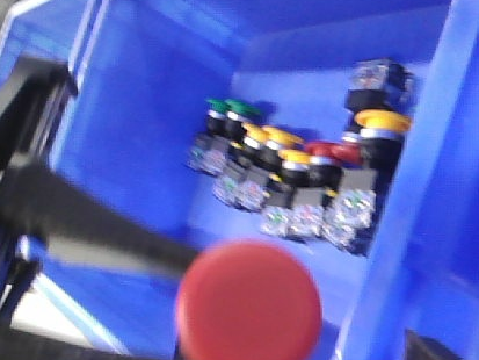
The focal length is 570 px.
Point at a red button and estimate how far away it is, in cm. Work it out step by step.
Location: (247, 300)
Edge pixels: (176, 312), (320, 312)
Size in the image = 320 - 176 = 144 px
Physical size ≈ 3.4 cm
Depth = focal length * physical size / size in the image = 570 * 3.4 / 144 = 13.5 cm
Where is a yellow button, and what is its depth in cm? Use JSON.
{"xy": [371, 117], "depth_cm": 35.4}
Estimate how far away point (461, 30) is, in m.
0.196
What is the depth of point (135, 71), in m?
0.543
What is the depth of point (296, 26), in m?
0.525
